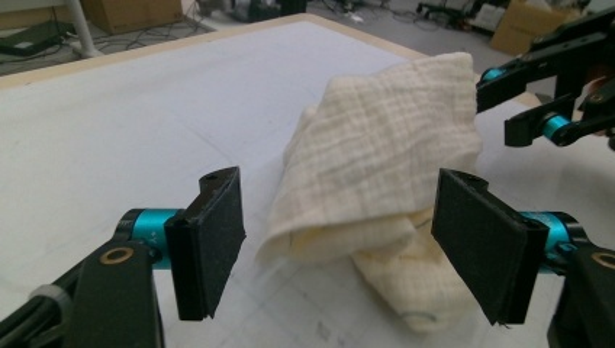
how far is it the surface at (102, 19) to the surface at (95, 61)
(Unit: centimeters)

~210.5 centimeters

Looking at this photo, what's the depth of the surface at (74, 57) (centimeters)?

~171.1 centimeters

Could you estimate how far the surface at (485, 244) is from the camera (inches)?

~3.1 inches

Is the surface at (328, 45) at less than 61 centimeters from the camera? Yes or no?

yes

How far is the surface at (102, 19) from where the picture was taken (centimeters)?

~197.3 centimeters

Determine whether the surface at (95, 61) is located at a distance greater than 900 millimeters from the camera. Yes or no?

no

